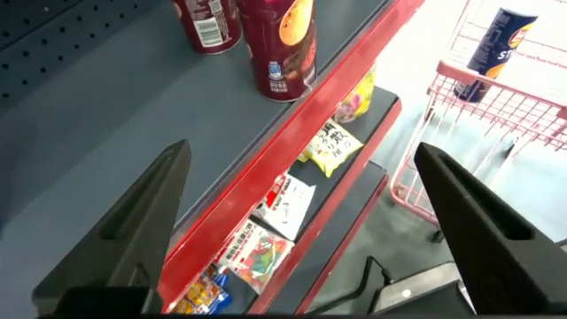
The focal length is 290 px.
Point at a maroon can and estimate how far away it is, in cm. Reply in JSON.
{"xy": [278, 20], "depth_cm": 21.4}
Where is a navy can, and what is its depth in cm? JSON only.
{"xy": [507, 31], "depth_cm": 54.2}
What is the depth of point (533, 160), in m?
1.205
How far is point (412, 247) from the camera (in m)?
1.099
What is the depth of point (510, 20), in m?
0.529
